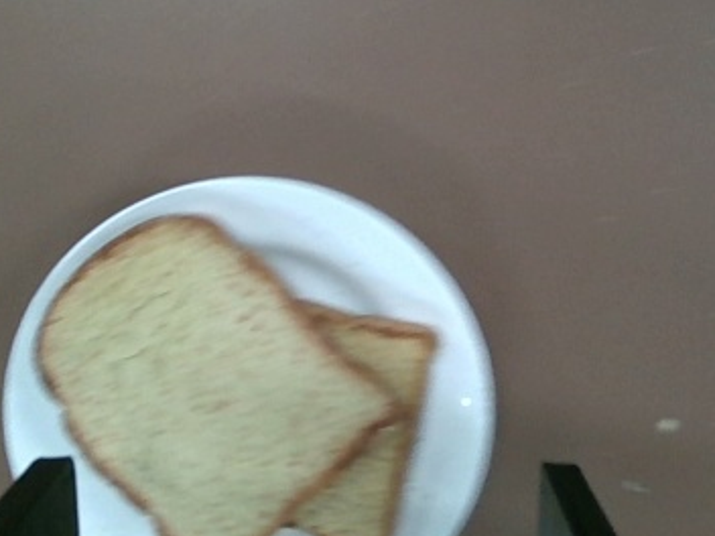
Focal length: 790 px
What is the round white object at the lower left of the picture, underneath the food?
It is a white plate.
The gripper tips — how far from the top slice at pixel x=200, y=386 (centimetres)?
18.8
Check whether the plate at pixel x=447, y=315 lies right of the TCP.
Yes.
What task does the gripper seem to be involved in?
Handling sliced bread
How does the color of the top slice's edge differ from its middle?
The edge is a browned crust, while the middle is pale yellow.
Along the approach vector, what's the offset from the TCP to the plate at pixel x=447, y=315 (centimetres)?
20.4
